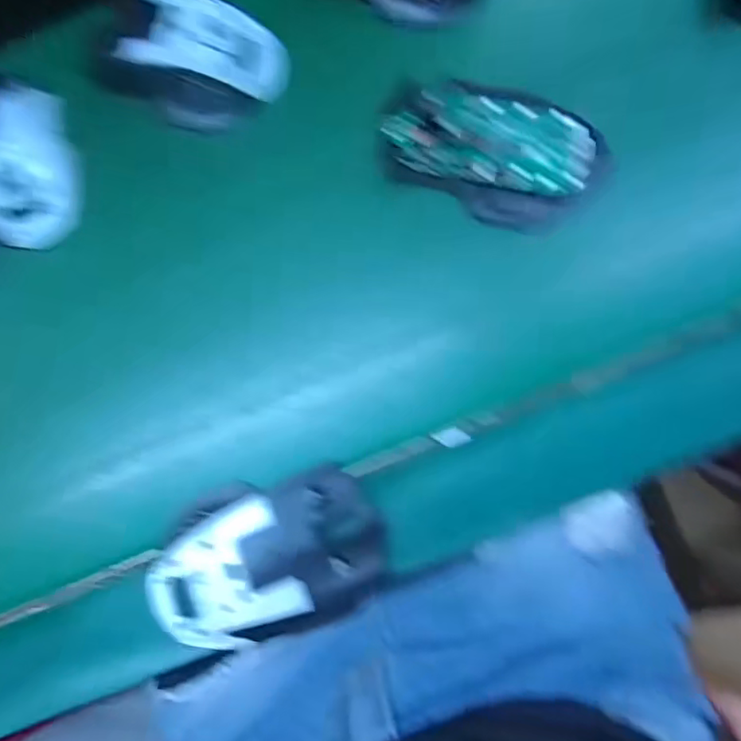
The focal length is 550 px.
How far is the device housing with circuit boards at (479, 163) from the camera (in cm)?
29.2
